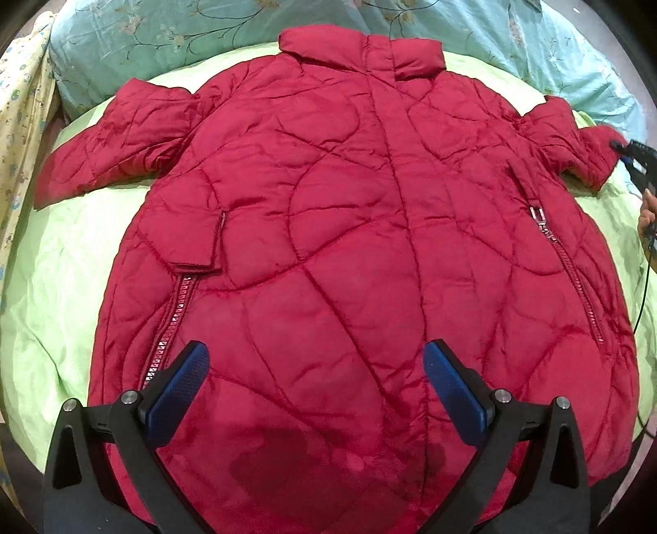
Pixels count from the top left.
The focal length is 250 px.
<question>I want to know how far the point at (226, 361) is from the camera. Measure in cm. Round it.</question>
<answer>Approx. 14 cm</answer>
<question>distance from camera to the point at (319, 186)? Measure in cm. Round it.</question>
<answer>Approx. 18 cm</answer>
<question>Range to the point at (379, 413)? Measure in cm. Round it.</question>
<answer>Approx. 13 cm</answer>
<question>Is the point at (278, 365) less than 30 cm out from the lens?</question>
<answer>Yes</answer>
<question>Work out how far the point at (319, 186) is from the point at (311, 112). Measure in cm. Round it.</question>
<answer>Approx. 11 cm</answer>
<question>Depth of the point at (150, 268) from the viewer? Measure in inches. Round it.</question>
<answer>Approx. 6 in</answer>
